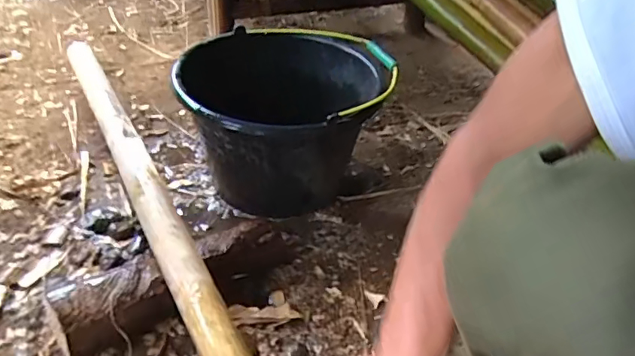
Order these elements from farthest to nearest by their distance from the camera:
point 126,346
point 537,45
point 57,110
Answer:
1. point 57,110
2. point 126,346
3. point 537,45

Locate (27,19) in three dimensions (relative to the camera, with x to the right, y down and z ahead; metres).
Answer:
(-0.651, -0.355, 1.176)

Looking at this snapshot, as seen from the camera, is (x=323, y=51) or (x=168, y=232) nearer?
(x=168, y=232)

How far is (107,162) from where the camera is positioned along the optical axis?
813 mm

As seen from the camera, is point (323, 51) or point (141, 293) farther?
point (323, 51)

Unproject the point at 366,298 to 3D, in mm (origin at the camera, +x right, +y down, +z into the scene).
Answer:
(60, 149, 645)

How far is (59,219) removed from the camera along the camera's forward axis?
70.5 centimetres

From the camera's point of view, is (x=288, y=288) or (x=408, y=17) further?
(x=408, y=17)

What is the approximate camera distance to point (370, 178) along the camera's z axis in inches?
33.41

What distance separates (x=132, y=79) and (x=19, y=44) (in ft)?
0.89

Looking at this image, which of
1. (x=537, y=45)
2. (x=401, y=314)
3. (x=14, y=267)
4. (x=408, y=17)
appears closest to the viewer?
(x=537, y=45)

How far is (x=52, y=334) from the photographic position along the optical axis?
0.56 meters

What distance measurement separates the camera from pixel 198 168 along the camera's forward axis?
2.749 ft

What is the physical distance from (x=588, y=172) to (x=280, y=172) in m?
0.48

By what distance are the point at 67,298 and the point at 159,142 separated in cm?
39.5

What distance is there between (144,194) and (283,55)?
0.29 meters

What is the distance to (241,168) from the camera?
67.7 cm

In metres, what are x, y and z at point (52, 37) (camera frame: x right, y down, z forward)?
(-0.577, -0.305, 1.141)

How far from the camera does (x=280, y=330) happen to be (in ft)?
1.97

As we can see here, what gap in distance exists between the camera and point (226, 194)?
733 mm

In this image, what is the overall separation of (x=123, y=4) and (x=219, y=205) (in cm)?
81.8

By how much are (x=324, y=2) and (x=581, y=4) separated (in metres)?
1.03

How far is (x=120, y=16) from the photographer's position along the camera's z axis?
1271 mm
